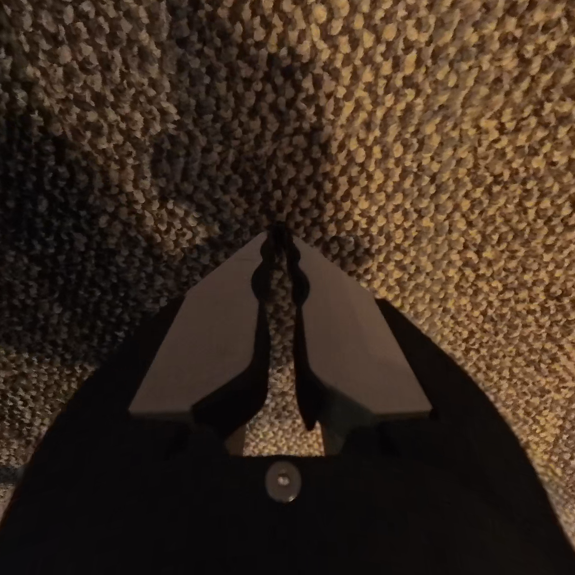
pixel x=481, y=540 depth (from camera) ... 5 cm
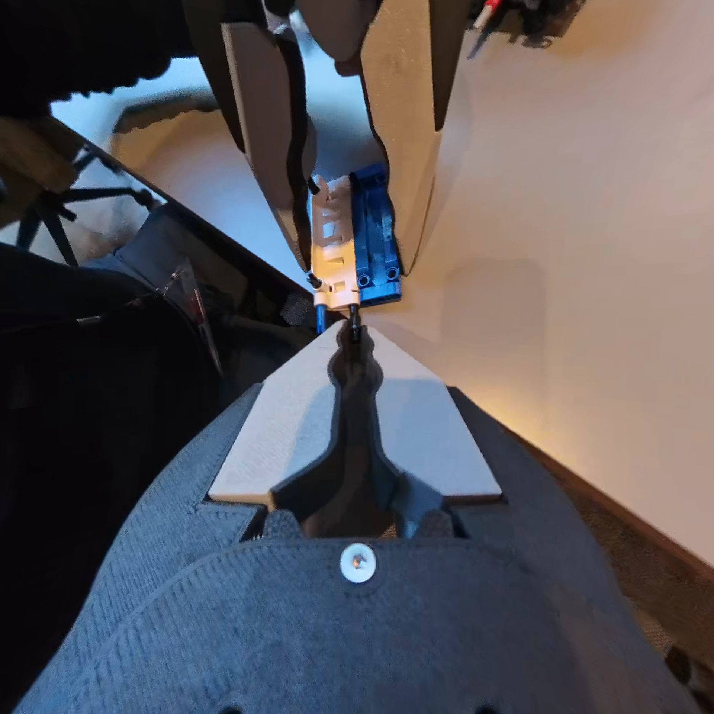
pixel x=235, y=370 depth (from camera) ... 29 cm
